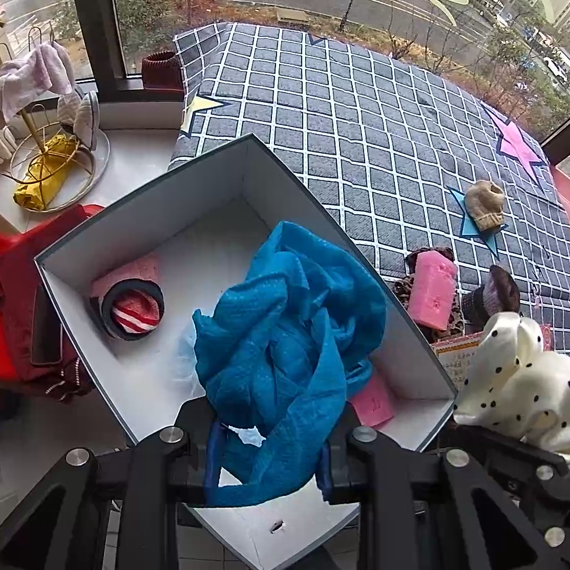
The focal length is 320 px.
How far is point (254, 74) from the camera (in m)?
0.384
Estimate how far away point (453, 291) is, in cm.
27.9
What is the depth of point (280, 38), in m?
0.415
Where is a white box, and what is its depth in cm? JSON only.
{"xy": [207, 213], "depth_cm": 31.4}
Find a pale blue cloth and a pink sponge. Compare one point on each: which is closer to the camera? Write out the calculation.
Pale blue cloth: at (287, 343), depth ≈ 8.6 cm
Pink sponge: at (434, 278), depth ≈ 26.9 cm
Compare the depths: 8.6 < 26.9
Closer: pale blue cloth
